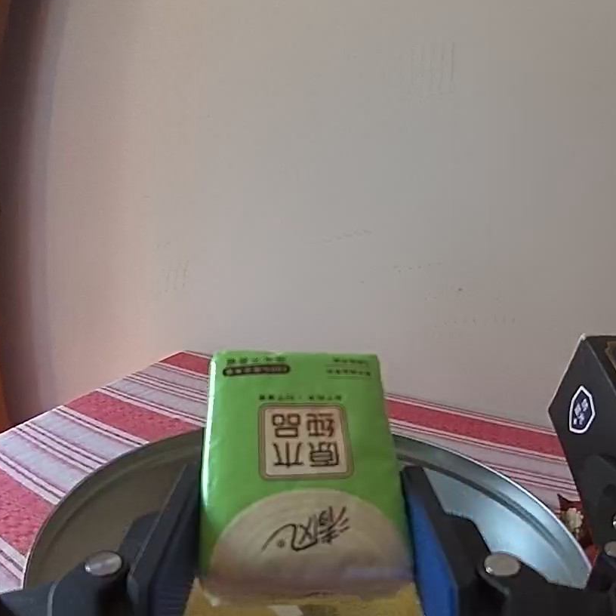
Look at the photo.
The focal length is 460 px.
What does the green tissue pack measure across? (Unit: mm) A rough figure will do. Don't use digits. Answer: Forty-six millimetres
Tell me the distance from the camera to the green tissue pack. (Unit: mm) A rough figure will do. Don't use digits. Answer: Ninety-five millimetres
